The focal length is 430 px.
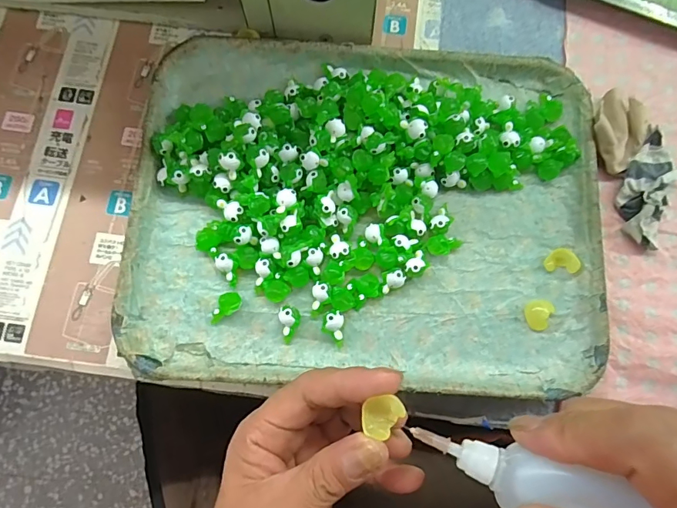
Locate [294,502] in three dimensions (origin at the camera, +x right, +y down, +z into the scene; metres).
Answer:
(-0.020, 0.113, 0.199)

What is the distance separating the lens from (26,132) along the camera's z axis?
359 mm

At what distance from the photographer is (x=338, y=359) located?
0.309 metres

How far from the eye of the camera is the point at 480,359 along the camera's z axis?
0.310 meters

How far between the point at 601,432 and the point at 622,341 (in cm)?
19.5

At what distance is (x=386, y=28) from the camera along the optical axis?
0.376 m

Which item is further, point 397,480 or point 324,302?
point 324,302

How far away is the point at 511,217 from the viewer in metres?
0.334

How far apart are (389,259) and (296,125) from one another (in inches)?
5.01

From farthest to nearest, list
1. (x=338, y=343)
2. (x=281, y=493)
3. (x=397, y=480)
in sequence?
(x=338, y=343) > (x=397, y=480) > (x=281, y=493)

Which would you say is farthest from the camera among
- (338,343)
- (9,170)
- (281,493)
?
(9,170)

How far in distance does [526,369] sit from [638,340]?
0.093 metres

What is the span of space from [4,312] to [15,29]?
0.790 feet

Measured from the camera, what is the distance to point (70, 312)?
1.064 feet

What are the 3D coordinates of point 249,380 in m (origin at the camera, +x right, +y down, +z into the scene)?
(-0.059, 0.084, 0.290)

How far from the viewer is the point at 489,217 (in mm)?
335

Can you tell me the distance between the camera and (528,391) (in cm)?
28.8

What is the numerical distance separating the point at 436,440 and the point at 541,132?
0.262 meters

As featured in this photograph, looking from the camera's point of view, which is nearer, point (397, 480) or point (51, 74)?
point (397, 480)

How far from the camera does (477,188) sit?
334mm

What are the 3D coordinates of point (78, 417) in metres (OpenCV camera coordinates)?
(-0.600, 0.378, 1.025)

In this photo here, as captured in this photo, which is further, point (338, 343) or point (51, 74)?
point (51, 74)

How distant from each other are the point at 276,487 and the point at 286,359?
0.108 meters
